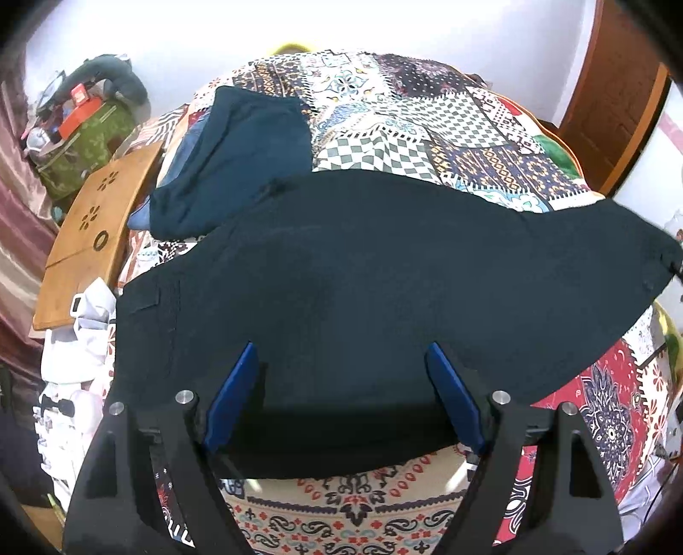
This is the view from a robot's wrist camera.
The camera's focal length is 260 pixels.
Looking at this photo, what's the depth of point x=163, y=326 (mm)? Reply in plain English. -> Approximately 194 mm.
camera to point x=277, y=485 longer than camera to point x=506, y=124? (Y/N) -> N
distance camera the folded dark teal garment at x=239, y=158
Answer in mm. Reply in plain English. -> Around 358 mm.
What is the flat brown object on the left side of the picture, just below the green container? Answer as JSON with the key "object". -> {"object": "wooden board with dark flower-like cutouts"}
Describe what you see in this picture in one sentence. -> A large black piece of clothing is spread out on a bed with a colorful patchwork-patterned cover, with a smaller dark teal cloth beside it and my two gripper arms in front.
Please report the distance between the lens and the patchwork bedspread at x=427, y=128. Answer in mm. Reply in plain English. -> It's about 361 mm away.
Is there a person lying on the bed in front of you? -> No, nobody is lying on the bed.
